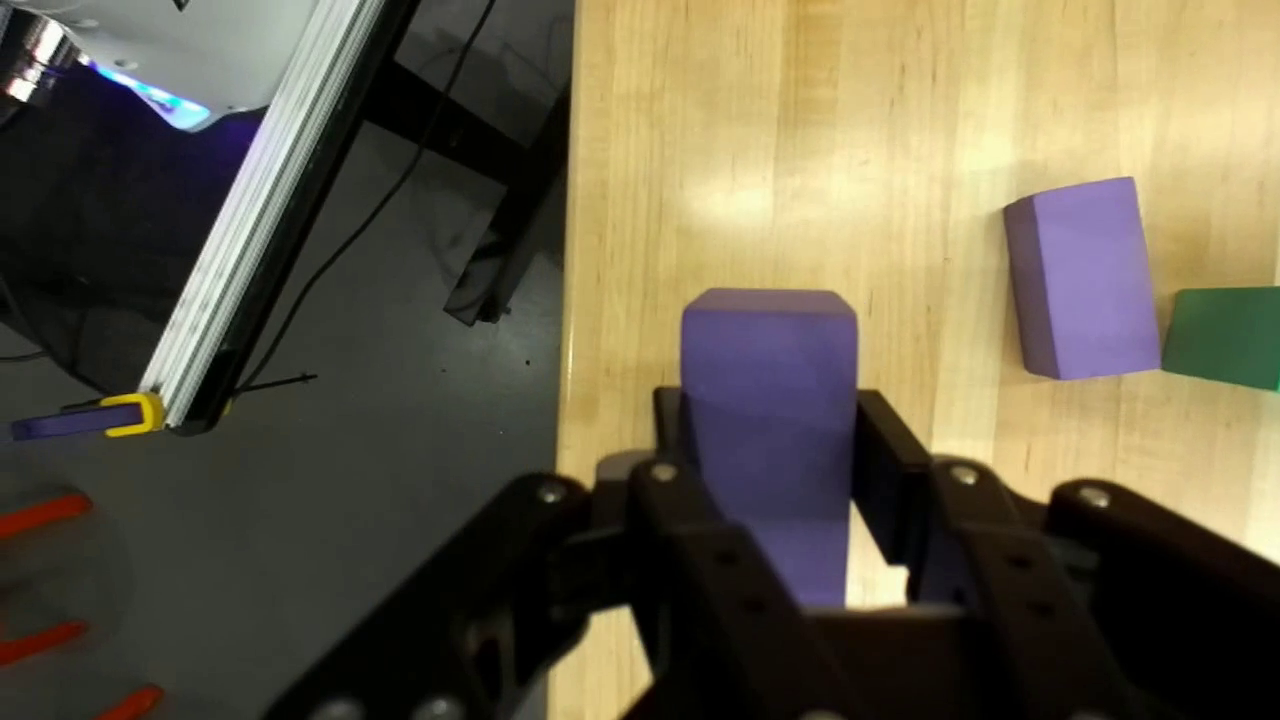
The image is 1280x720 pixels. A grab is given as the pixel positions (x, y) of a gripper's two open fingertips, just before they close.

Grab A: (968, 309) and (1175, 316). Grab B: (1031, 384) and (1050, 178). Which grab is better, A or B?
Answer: B

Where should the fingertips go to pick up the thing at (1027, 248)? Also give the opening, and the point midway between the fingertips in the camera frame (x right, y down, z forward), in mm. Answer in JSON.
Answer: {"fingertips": [[978, 319], [1156, 241]], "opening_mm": 78, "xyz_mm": [185, -34, 320]}

